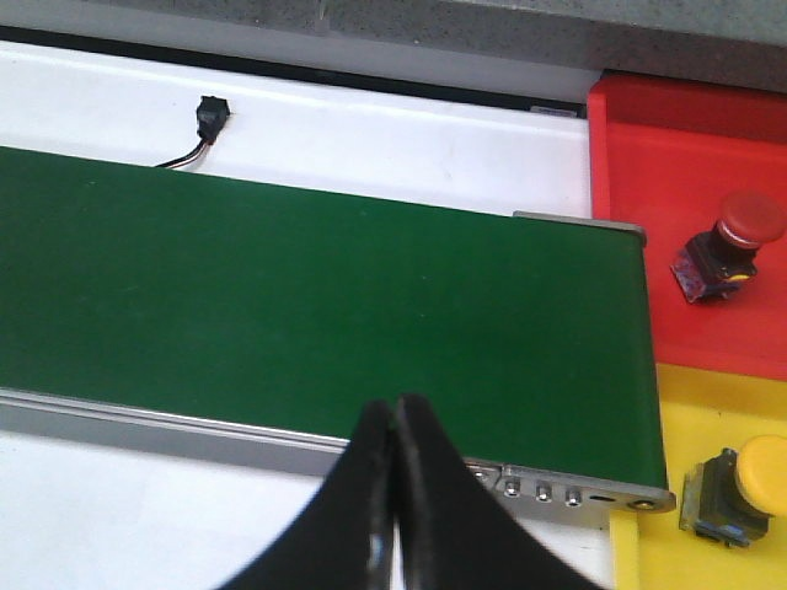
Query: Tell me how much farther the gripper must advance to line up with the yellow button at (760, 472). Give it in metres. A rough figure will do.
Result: about 0.13m
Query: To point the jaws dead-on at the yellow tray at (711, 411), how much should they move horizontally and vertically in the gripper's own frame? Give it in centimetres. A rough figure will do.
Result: right by 19cm; down by 13cm
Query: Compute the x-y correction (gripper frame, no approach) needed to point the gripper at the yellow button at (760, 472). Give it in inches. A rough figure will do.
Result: right by 7in; down by 4in
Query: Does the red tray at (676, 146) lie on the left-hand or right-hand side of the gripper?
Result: right
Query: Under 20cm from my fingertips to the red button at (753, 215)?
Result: no
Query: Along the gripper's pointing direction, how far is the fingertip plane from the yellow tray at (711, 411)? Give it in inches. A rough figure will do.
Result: about 8in
